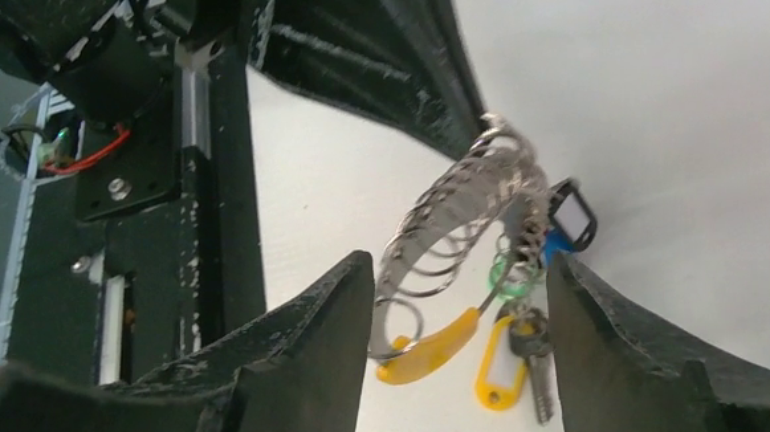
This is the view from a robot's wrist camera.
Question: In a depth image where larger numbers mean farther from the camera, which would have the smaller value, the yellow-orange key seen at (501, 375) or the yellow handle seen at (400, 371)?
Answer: the yellow handle

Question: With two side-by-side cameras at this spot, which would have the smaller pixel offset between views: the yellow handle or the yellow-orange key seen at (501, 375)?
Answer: the yellow-orange key

